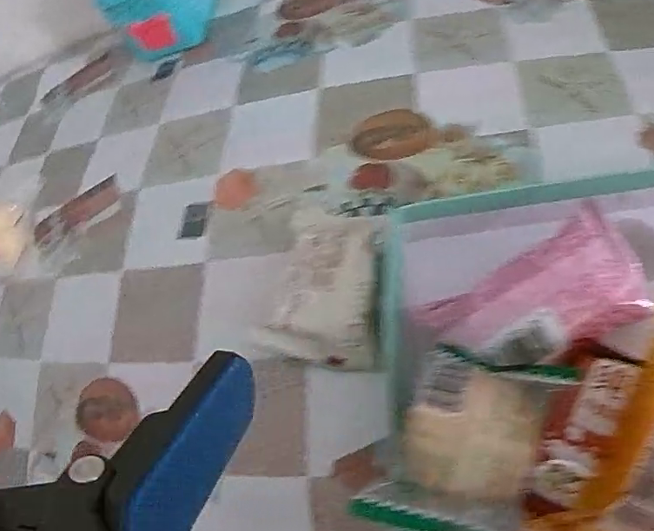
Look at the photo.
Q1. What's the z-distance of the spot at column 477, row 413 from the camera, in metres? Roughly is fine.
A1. About 0.19 metres.

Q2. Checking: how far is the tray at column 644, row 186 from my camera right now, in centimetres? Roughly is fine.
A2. Looks like 23 centimetres.

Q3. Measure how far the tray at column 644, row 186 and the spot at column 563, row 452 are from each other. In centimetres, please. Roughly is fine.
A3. My estimate is 14 centimetres.

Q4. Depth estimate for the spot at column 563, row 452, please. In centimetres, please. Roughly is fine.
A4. It's 19 centimetres away.

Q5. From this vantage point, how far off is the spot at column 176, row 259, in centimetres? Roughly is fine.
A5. I'd estimate 33 centimetres.

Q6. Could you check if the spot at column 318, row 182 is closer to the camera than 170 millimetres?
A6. no

